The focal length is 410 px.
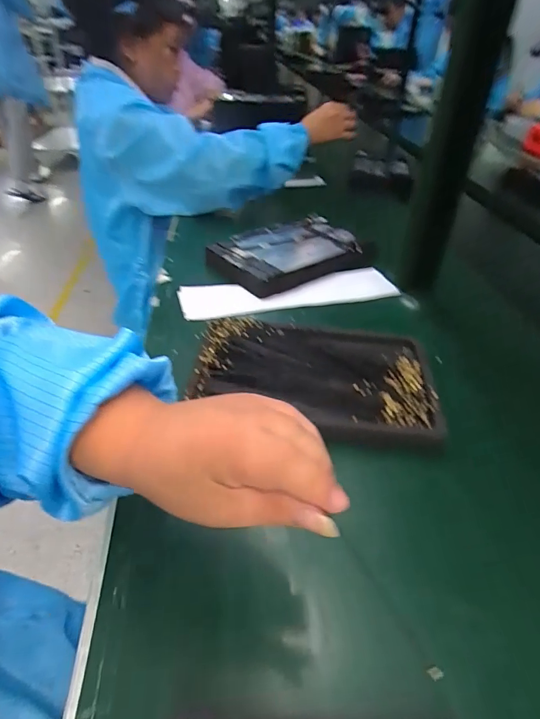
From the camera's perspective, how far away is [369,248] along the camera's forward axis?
642 mm

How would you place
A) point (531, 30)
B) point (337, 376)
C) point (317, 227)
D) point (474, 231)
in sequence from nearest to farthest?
point (337, 376), point (317, 227), point (474, 231), point (531, 30)

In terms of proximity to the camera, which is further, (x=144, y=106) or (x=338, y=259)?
(x=144, y=106)

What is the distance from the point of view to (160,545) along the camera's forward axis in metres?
0.302

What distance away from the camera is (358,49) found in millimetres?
1931

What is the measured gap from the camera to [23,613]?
328 millimetres

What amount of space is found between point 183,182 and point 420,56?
4.482 ft

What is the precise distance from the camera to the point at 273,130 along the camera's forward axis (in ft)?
2.422

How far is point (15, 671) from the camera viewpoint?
29.7 cm

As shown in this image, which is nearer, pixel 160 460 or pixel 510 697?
pixel 160 460

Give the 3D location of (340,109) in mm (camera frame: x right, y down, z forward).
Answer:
(124, -438, 722)

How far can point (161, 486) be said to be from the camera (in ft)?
0.698

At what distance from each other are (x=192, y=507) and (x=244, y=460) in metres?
0.043

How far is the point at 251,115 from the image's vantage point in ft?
3.862

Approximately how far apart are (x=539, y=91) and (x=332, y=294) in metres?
1.370

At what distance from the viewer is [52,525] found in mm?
579

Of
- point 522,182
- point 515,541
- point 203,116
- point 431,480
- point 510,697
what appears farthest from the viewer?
point 203,116

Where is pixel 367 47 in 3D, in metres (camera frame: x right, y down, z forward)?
(0.435, -1.392, 1.838)

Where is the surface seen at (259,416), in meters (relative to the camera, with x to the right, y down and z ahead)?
(-0.005, 0.029, 0.208)

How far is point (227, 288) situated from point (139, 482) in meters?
0.418

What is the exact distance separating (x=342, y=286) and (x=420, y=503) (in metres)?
0.342

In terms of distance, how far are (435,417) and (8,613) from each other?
38.6 centimetres

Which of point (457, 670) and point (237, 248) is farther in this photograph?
point (237, 248)
